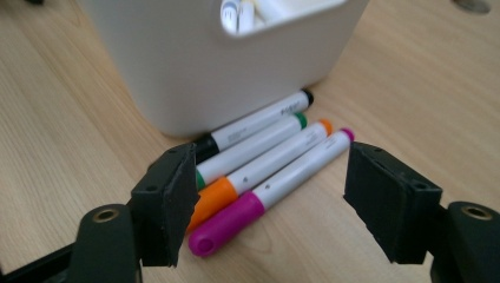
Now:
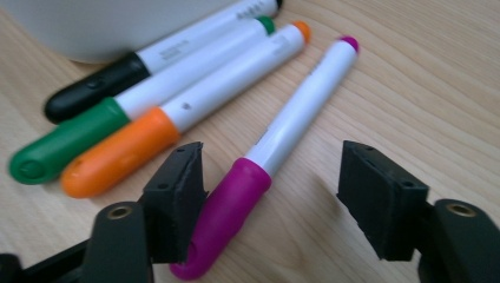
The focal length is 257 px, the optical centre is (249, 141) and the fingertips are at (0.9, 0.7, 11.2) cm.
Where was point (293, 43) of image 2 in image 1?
[319, 136]
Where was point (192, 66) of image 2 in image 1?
[249, 148]
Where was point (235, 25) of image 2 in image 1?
[279, 118]
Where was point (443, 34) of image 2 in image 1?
[429, 135]
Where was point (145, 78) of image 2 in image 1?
[216, 153]
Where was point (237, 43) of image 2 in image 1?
[280, 132]
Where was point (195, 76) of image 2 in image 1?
[250, 155]
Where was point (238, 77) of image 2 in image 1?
[280, 159]
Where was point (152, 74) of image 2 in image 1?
[221, 151]
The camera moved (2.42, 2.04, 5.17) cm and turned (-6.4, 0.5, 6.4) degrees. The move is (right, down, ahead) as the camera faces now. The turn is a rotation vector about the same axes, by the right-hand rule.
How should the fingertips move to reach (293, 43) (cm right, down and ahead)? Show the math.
In image 1: (319, 136)
Lens distortion: small
Without the rotation = (319, 136) rotated by (6.4, -0.5, -6.4) degrees = (315, 99)
Shift in y = 99 − 43 = 56 px
Pixels from centre = 99 − 141 = -42 px
Depth = (focal length × move down − pixels from centre × move ahead) ÷ shift = (257 × 2.04 − (-42) × 5.17) ÷ 56 = (524.28 − (-217.14)) ÷ 56 = 741.42 ÷ 56 = 13.2 cm
Right of the camera = (x − centre x) × depth ÷ focal length = (293 − 249) × 13.2 ÷ 257 = 2.3 cm
Down from the camera = (y − centre y) × depth ÷ focal length = (43 − 141) × 13.2 ÷ 257 = -5.0 cm
Offset = (right, down, depth) − fingertips = (2.3, -5.0, 13.2) − (0.9, 0.7, 11.2) = (1.4, -5.7, 2.0) cm
If I closed now, would that point be between the fingertips? no
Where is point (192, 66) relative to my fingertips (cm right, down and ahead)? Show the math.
In image 1: (249, 148)
Lens distortion: small
Without the rotation = (249, 148) rotated by (6.4, -0.5, -6.4) degrees = (246, 119)
Shift in x = 246 − 192 = 54 px
Pixels from centre = 246 − 249 = -3 px
Depth = (focal length × move right − pixels from centre × move ahead) ÷ shift = (257 × 2.42 − (-3) × 5.17) ÷ 54 = (621.94 − (-15.51)) ÷ 54 = 637.45 ÷ 54 = 11.8 cm
Right of the camera = (x − centre x) × depth ÷ focal length = (192 − 249) × 11.8 ÷ 257 = -2.6 cm
Down from the camera = (y − centre y) × depth ÷ focal length = (66 − 141) × 11.8 ÷ 257 = -3.4 cm
Offset = (right, down, depth) − fingertips = (-2.6, -3.4, 11.8) − (0.9, 0.7, 11.2) = (-3.5, -4.1, 0.6) cm
If I closed now, would that point be between the fingertips? no
